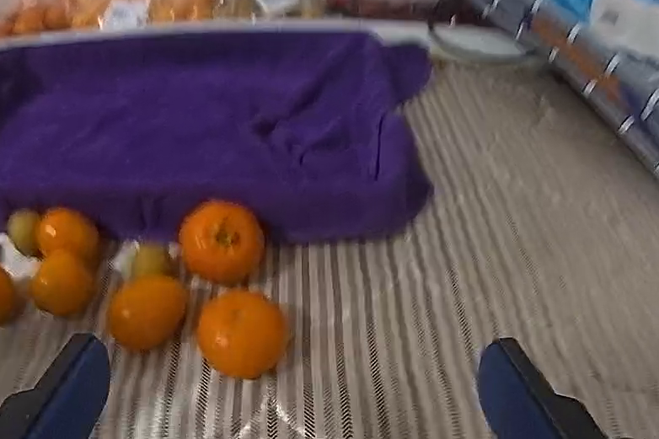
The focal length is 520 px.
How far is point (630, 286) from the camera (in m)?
0.257
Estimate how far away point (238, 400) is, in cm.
22.0
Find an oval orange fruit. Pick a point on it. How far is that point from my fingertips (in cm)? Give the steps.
Where the fingertips would meet: pixel (297, 344), depth ≈ 12.9 cm
Oval orange fruit: pixel (243, 329), depth ≈ 21.8 cm
Forward = object depth − fingertip depth = 21.8 − 12.9 = 8.9 cm
Right of the fingertips ≈ -2.3 cm
Down from the fingertips ≈ 1.9 cm
Distance = √(forward² + right² + down²) = √(8.9² + (-2.3)² + 1.9²) = 9.4 cm
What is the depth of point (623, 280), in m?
0.260
